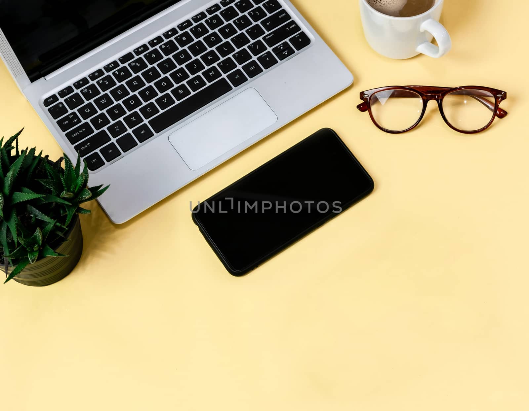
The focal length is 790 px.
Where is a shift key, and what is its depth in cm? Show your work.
Position in the image: (281, 34)
Edge pixels: (265, 42), (298, 25)
Span in the image = √((298 − 265)² + (42 − 25)²) = 37 px
Actual span ≈ 3.7 cm
Distance = focal length × actual span / span in the image = 790 × 3.7 / 37 = 79.0 cm
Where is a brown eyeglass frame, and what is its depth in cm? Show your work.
Position in the image: (439, 98)
Edge pixels: (358, 104), (505, 99)
Span in the image = √((505 − 358)² + (104 − 99)²) = 147 px
Actual span ≈ 14.3 cm
Distance = focal length × actual span / span in the image = 790 × 14.3 / 147 = 76.9 cm
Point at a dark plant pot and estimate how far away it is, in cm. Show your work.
Position in the image: (55, 263)
Edge pixels: (25, 285), (81, 237)
Span in the image = √((81 − 25)² + (285 − 237)²) = 74 px
Actual span ≈ 6.8 cm
Distance = focal length × actual span / span in the image = 790 × 6.8 / 74 = 72.6 cm
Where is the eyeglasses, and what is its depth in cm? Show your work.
Position in the image: (448, 100)
Edge pixels: (357, 107), (507, 113)
Span in the image = √((507 − 357)² + (113 − 107)²) = 150 px
Actual span ≈ 14.8 cm
Distance = focal length × actual span / span in the image = 790 × 14.8 / 150 = 77.9 cm
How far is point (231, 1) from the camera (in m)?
0.82
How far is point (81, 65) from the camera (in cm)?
80.5
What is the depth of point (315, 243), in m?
0.76
